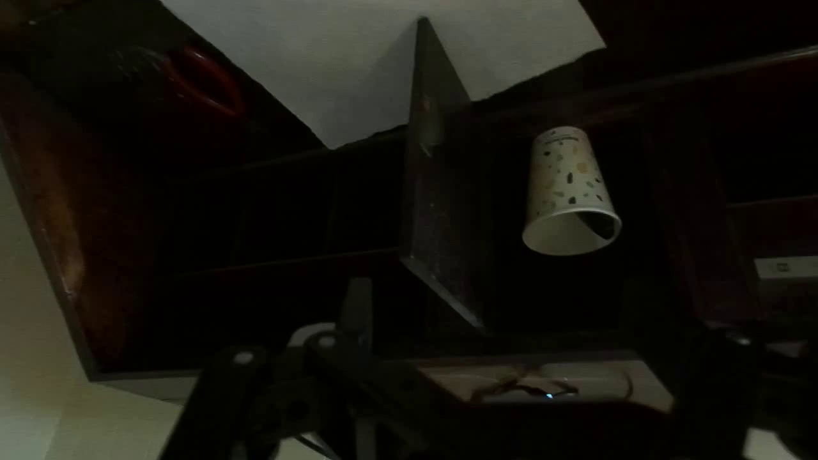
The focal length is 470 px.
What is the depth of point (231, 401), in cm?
9.2
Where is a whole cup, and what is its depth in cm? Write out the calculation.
Pixel: (566, 185)
Edge pixels: (528, 187), (609, 196)
Size in the image = √((609 − 528)² + (196 − 187)²) = 81 px
Actual size ≈ 7.4 cm
Depth = focal length × actual size / size in the image = 470 × 7.4 / 81 = 42.9 cm
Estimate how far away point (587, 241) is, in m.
0.429
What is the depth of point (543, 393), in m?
0.429
